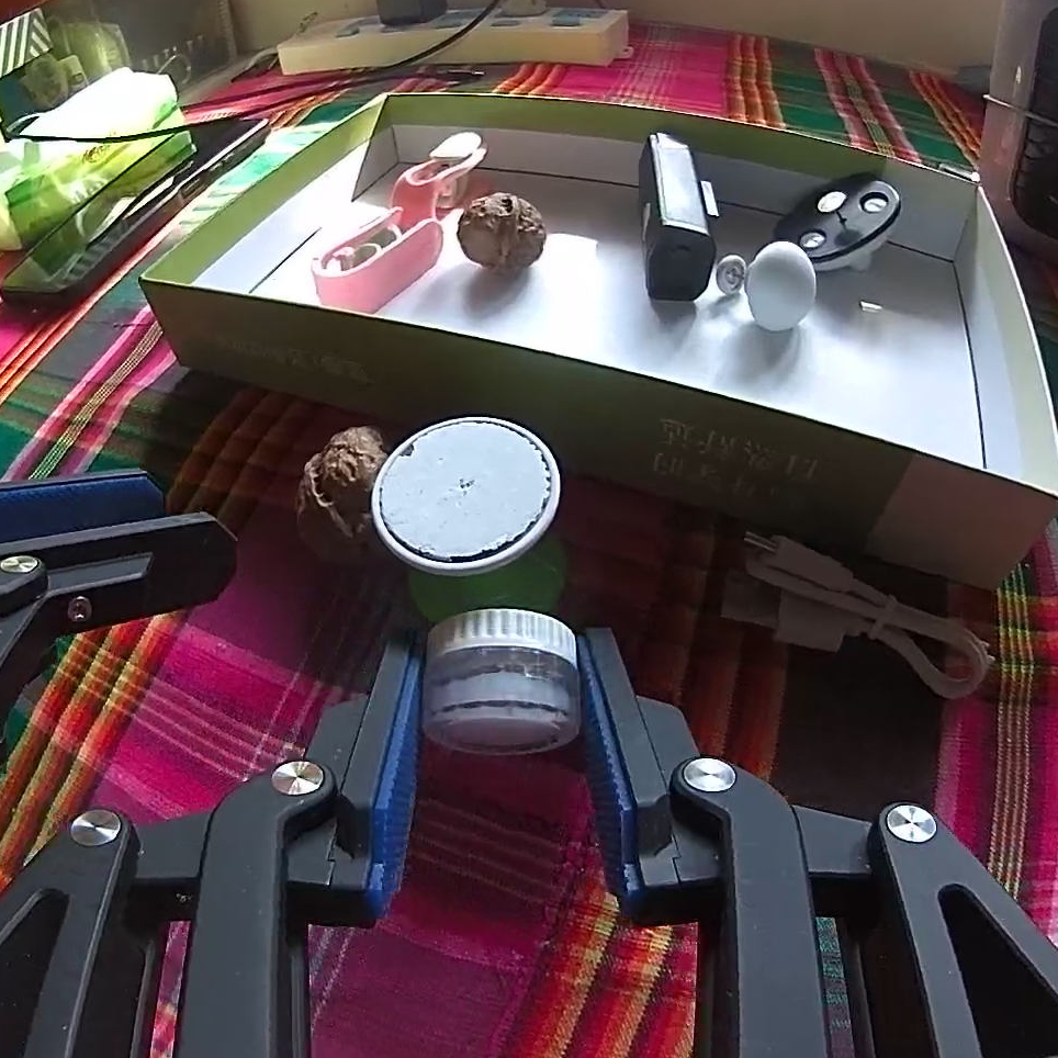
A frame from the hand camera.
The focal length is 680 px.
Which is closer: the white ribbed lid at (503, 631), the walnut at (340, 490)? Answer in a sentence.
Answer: The nearer to the camera, of the white ribbed lid at (503, 631) and the walnut at (340, 490), is the white ribbed lid.
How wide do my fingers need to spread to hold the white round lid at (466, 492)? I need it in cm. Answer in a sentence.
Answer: Edge to edge, the white round lid at (466, 492) spans 3.4 cm.
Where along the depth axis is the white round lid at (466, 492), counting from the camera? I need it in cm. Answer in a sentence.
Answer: The distance between the lens and the white round lid at (466, 492) is 11.9 cm.
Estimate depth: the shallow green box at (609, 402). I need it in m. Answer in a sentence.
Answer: The depth of the shallow green box at (609, 402) is 0.134 m.
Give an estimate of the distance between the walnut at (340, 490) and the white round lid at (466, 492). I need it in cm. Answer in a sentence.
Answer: Going straight from the walnut at (340, 490) to the white round lid at (466, 492) covers 2.7 cm.
